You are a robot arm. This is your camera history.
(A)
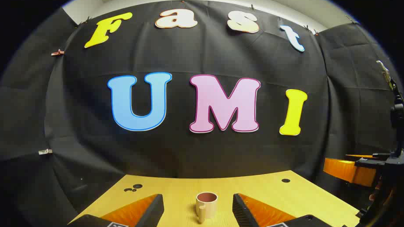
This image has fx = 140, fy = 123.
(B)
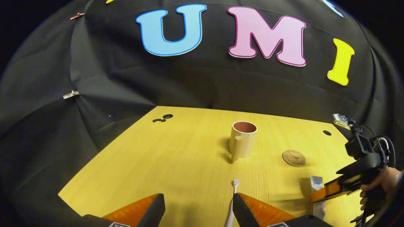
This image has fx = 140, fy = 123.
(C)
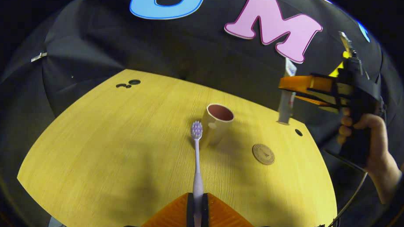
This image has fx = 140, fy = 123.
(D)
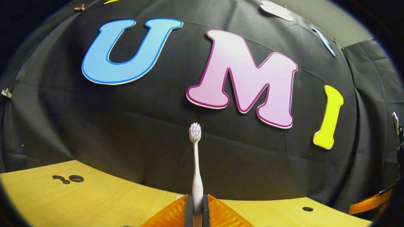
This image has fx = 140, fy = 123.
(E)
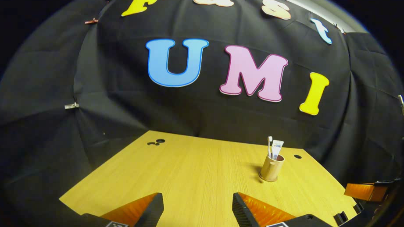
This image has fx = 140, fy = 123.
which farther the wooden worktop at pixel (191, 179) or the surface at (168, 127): the surface at (168, 127)
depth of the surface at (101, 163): 66 cm
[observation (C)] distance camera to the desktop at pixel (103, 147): 26 cm
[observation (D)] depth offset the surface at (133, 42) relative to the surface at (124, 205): 13 cm
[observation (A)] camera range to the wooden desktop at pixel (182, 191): 54 cm
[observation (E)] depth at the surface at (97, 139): 66 cm
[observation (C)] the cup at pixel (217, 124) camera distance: 33 cm
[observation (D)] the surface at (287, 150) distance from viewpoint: 40 cm
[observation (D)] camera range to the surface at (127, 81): 36 cm
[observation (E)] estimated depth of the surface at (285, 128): 76 cm
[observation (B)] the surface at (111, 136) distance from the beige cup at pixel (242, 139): 71 cm
